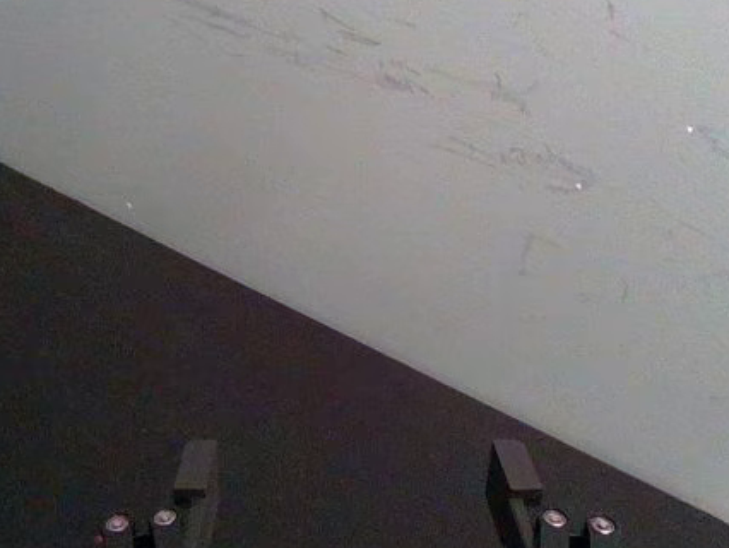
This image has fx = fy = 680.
| which farther the point at column 300, row 463 vs the point at column 26, row 117 | point at column 26, row 117 |
| the point at column 640, row 65 observed depth (cm) | 36.2 |
| sensor-to-point at column 526, row 124 distance (cm) | 38.6 |
| measured depth of the point at column 461, row 423 (cm) | 42.2 |
| camera-to-point at column 466, row 180 distance (cm) | 40.4 |
| the point at column 14, row 247 distance from viewpoint (cm) | 39.0 |
